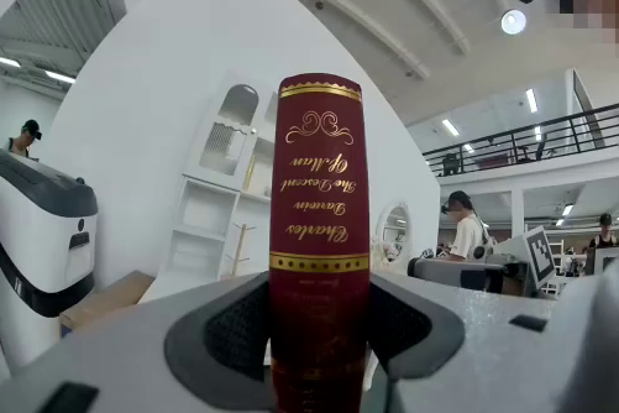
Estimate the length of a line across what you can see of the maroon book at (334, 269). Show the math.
Actual size ≈ 5.3 cm
Opposite edges: (269, 269), (370, 269)
Size in the image = 370 - 269 = 101 px
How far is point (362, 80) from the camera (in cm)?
186.4
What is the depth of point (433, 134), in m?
5.55
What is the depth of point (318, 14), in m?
3.65
